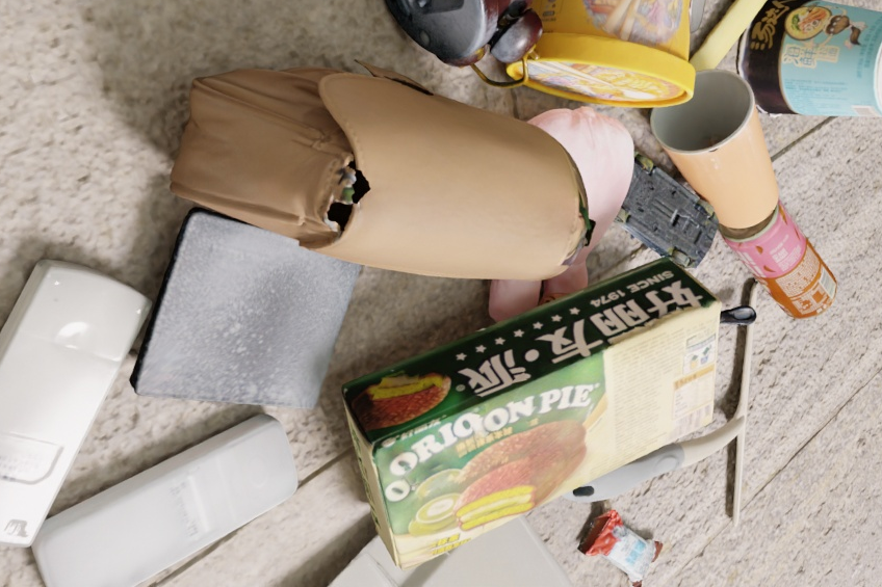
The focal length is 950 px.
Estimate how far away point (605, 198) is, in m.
0.617
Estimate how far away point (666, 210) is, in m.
0.713
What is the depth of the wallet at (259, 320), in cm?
51.9
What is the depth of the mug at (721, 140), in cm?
74.2
